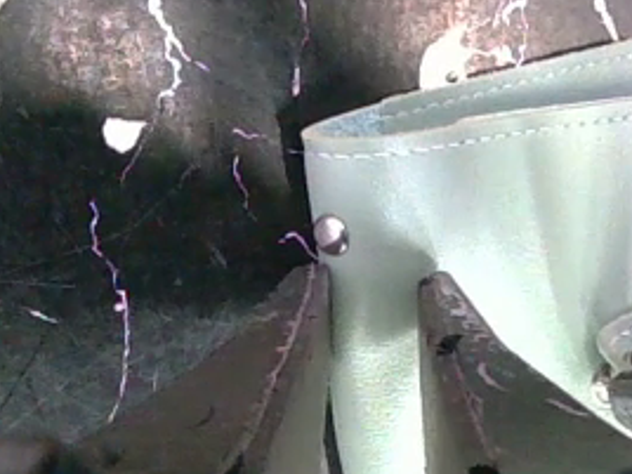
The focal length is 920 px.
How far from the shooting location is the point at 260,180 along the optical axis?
5.84 inches

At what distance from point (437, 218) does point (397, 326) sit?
20 millimetres

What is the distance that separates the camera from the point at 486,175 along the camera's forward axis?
0.484 ft

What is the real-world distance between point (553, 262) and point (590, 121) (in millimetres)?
25

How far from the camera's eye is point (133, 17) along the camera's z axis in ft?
0.443

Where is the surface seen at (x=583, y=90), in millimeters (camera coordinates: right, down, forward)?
(49, -27, 163)

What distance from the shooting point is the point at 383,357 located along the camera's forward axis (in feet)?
0.509

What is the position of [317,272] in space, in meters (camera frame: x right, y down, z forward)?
(0.000, 0.005, 0.145)

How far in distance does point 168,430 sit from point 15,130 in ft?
0.213

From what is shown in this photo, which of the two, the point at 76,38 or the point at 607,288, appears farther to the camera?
the point at 607,288

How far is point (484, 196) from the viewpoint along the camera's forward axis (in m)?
0.149

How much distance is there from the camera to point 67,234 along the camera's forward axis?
0.456 ft

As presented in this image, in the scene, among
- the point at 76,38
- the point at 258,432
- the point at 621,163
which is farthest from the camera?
the point at 621,163

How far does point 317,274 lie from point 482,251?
0.095ft

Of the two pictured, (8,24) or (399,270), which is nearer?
(8,24)

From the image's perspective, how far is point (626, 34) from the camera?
0.553ft

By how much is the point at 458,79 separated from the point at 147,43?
5.4cm

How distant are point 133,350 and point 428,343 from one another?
0.160 ft

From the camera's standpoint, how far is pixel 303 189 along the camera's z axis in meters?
0.151

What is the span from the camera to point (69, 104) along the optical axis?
0.135 meters

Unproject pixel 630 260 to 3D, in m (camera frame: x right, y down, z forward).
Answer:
(0.056, 0.004, 0.162)

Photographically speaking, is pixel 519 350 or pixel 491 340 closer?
pixel 491 340

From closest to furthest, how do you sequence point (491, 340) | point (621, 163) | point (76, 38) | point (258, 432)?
point (258, 432), point (491, 340), point (76, 38), point (621, 163)
